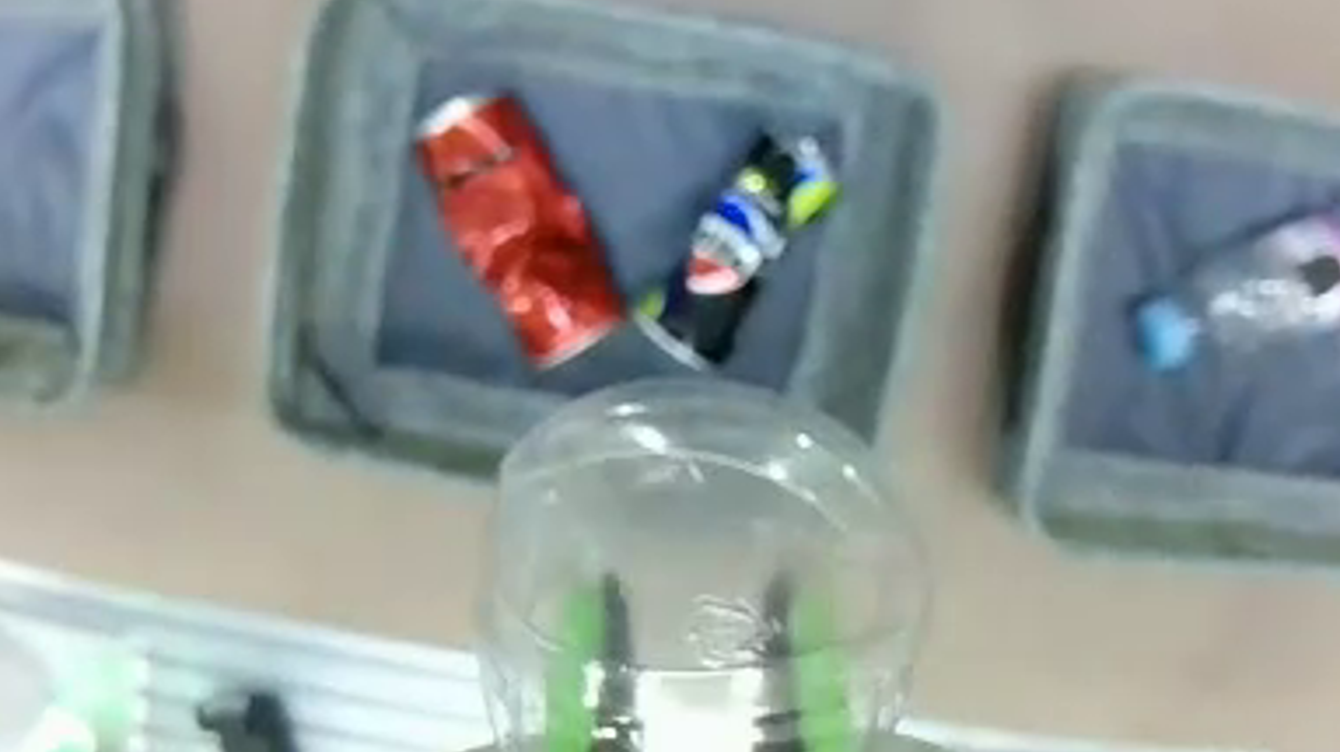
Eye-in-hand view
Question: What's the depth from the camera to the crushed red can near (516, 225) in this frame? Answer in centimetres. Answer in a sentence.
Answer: In this image, the depth of the crushed red can near (516, 225) is roughly 58.2 cm.

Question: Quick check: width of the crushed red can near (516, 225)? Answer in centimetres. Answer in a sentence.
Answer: The width of the crushed red can near (516, 225) is 5.9 cm.

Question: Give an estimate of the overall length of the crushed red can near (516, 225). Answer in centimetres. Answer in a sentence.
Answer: The span of the crushed red can near (516, 225) along its longest direction is 12.9 cm.

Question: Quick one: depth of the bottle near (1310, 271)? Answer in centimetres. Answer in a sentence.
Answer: Measured from the camera, the bottle near (1310, 271) is 55.7 cm away.

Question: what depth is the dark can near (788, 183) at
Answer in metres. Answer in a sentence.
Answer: From the lens, the dark can near (788, 183) is about 0.564 m away.

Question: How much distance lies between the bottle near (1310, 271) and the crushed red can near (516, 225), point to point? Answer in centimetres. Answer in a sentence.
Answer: Going straight from the bottle near (1310, 271) to the crushed red can near (516, 225) covers 38.3 cm.

